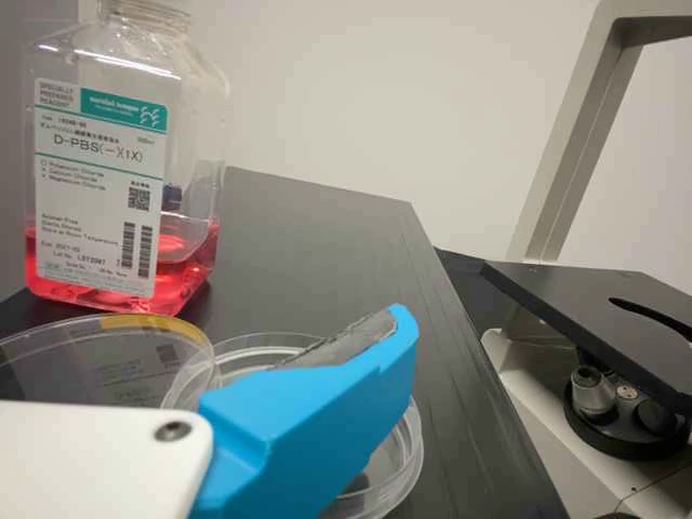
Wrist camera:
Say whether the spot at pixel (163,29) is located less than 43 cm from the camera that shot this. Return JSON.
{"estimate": true}
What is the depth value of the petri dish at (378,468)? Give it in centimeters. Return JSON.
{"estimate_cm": 17.1}
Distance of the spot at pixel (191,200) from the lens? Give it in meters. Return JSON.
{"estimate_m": 0.220}
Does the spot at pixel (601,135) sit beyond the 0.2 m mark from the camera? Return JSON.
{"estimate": true}
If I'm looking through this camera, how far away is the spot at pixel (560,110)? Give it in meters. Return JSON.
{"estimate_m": 0.377}
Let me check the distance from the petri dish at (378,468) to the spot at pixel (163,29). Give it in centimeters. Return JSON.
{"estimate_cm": 20.0}
